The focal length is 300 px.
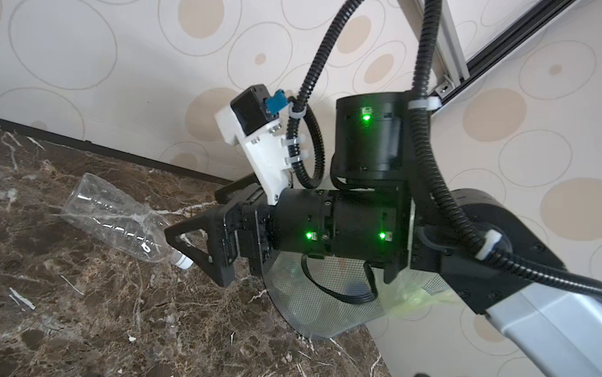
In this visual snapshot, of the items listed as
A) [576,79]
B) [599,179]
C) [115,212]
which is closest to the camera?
[115,212]

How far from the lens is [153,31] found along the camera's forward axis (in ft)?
1.185

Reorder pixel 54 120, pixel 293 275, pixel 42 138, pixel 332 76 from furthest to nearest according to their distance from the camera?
pixel 332 76, pixel 293 275, pixel 54 120, pixel 42 138

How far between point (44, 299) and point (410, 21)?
2.048 feet

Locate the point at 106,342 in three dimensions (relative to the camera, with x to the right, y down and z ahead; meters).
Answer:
(-0.189, 0.139, 0.256)

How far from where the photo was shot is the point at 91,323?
0.840 feet

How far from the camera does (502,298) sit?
21.9 centimetres

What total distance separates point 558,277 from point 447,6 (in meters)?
0.447

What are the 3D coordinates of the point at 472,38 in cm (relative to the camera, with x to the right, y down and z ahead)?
(32.5, -26.8, 67.6)

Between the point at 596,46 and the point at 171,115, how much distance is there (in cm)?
76.1

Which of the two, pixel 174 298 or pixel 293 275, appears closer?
pixel 174 298

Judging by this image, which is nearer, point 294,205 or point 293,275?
point 294,205

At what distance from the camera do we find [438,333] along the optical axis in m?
0.689

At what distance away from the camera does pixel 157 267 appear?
13.74 inches

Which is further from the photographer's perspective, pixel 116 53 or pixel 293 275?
pixel 293 275

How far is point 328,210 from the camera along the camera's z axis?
25.9 cm

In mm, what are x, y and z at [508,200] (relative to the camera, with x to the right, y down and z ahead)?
(405, 27, 673)

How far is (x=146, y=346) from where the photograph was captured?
0.283 metres

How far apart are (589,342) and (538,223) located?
50.2 centimetres

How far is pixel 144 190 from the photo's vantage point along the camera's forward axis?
40.8 cm

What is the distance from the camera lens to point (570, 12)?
26.93 inches

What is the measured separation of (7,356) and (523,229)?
1.256 ft

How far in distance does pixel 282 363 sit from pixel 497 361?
0.465m
